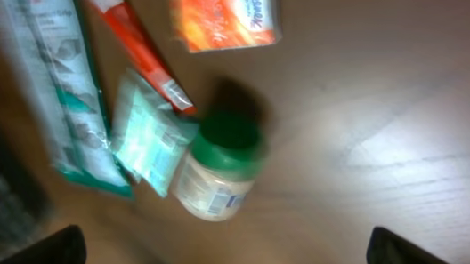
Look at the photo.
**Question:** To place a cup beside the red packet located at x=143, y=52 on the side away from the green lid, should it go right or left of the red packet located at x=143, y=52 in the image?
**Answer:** left

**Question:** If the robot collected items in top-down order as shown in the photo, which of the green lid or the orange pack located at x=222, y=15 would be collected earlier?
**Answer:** the orange pack

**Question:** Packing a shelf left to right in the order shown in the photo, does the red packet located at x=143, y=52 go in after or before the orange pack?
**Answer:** before

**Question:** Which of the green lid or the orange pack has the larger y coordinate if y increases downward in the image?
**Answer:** the green lid

